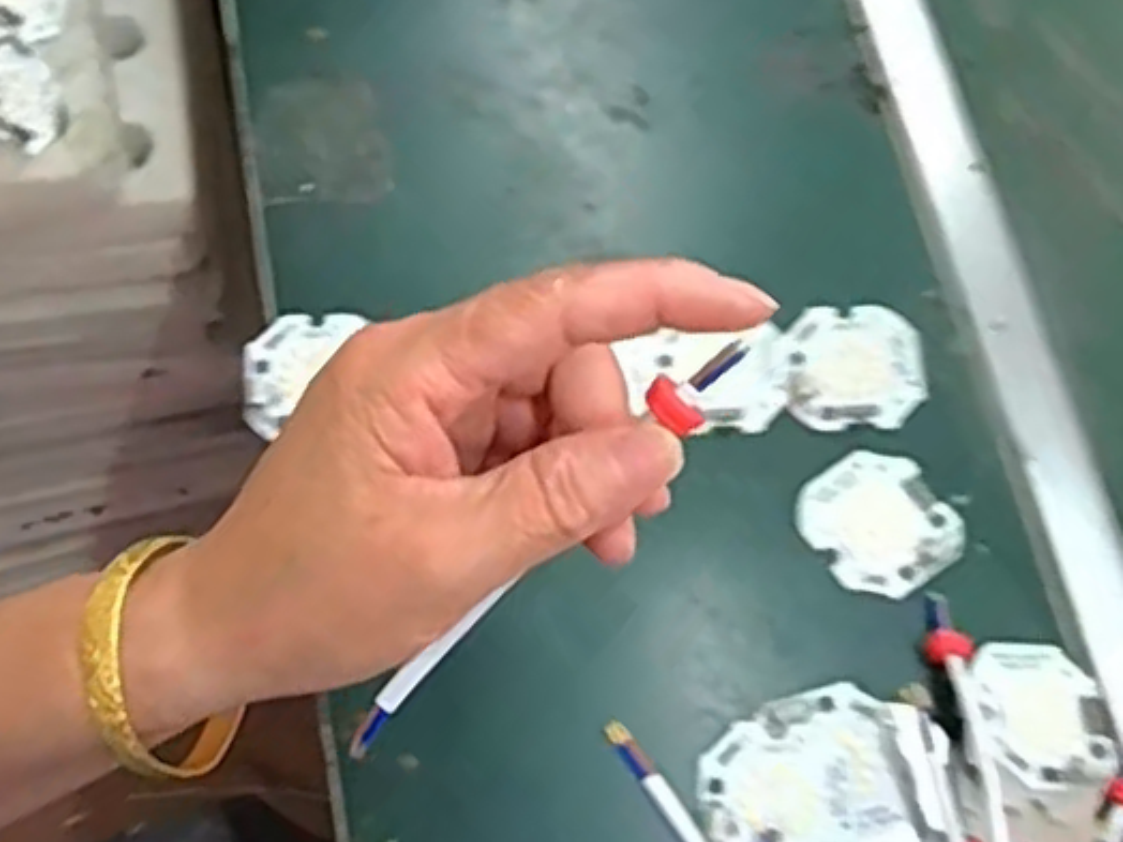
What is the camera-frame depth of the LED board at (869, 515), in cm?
43.1
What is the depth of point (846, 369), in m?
0.45
